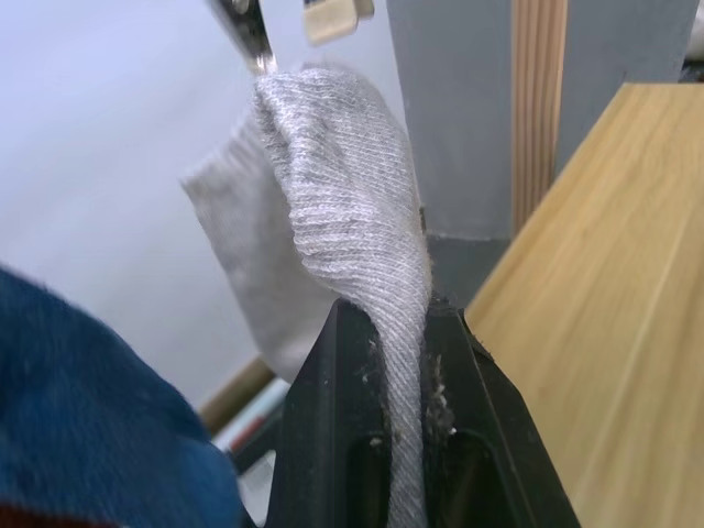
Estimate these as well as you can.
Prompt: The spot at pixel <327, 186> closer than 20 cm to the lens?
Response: yes

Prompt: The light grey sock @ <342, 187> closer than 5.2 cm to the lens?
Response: no

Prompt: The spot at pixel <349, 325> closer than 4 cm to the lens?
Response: no

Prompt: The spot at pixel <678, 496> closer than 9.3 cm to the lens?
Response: no

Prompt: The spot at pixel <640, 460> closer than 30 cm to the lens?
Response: yes

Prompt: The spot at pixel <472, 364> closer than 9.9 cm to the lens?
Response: yes

